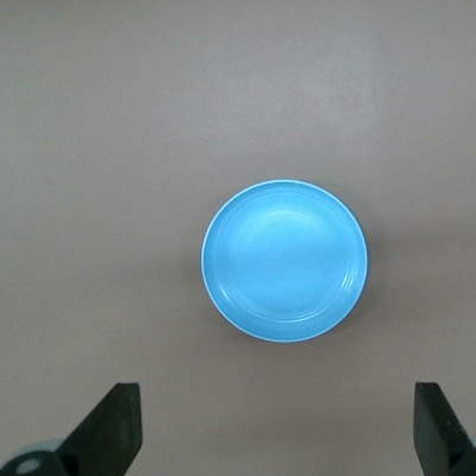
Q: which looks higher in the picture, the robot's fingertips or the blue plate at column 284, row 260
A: The blue plate at column 284, row 260.
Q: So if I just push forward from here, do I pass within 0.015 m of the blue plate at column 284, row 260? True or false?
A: False.
